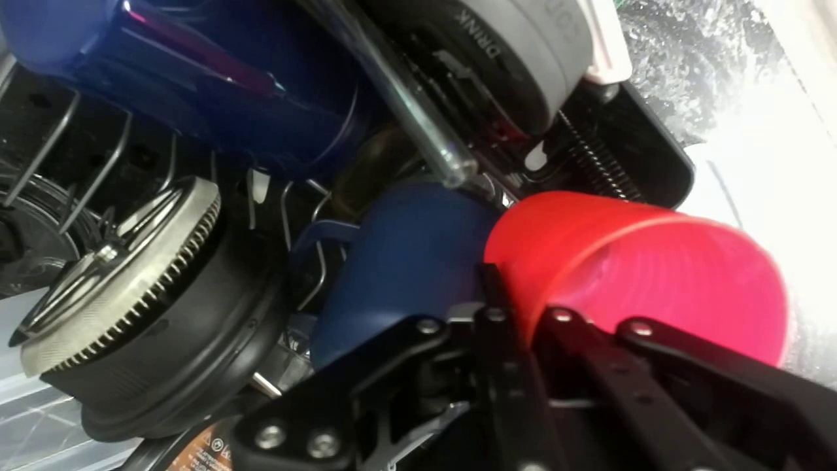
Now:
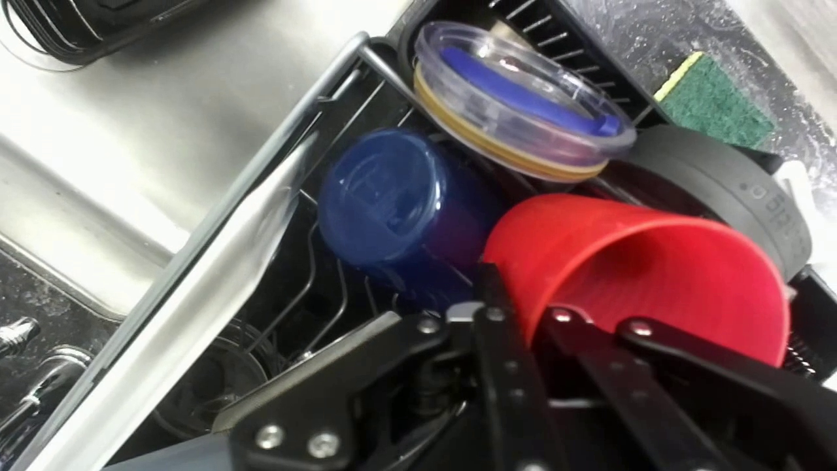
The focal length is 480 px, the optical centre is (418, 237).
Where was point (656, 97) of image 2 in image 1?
out of view
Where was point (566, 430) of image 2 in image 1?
on the gripper
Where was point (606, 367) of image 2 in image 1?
on the gripper
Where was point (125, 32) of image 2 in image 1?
out of view
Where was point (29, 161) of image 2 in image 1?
out of view
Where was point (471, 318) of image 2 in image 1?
on the gripper
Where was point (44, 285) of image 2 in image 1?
out of view
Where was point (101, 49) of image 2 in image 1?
out of view
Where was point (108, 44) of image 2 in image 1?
out of view
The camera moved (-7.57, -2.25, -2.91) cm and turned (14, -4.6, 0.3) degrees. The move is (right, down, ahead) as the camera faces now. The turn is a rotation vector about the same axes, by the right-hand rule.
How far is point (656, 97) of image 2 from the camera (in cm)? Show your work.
Same point in image 1: out of view, so can't triangulate
Depth ≈ 34.6 cm
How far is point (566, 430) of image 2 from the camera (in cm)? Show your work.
Same point in image 1: it moves with the camera, so can't triangulate
Depth ≈ 8.8 cm
